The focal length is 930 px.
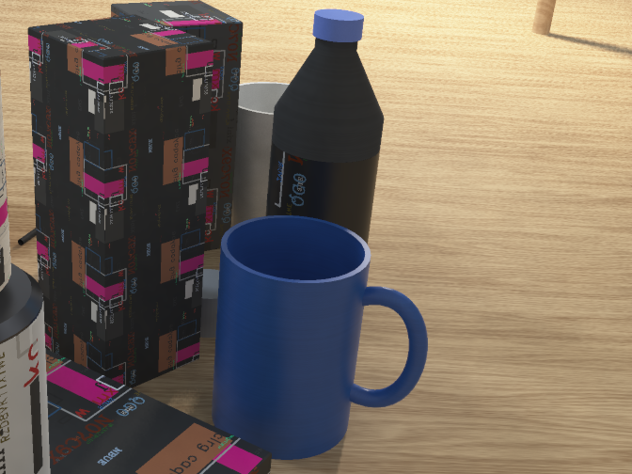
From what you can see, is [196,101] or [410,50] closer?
[196,101]

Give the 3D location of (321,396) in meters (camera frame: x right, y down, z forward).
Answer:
(0.003, 0.083, 0.483)

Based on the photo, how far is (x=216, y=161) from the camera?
2.215 ft

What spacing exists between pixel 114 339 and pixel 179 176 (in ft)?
0.32

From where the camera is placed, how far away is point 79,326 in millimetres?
524

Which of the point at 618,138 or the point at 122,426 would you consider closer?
the point at 122,426

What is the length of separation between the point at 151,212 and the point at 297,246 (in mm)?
85

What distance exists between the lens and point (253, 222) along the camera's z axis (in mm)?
506

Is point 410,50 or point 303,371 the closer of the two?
point 303,371

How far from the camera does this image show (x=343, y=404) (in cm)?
50.1

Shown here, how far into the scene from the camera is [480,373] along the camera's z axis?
0.59 meters

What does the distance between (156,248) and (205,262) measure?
178 mm

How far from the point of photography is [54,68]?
473 mm

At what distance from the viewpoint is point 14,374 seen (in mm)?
326

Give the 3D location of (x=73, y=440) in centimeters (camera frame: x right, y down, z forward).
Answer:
(-11.5, 9.6, 43.4)

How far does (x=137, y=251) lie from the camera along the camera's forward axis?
0.50 m

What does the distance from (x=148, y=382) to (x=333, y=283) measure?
0.15m

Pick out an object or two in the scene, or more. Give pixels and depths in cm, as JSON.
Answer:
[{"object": "box", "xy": [120, 191], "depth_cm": 47.7}, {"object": "mug", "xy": [298, 334], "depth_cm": 46.1}]
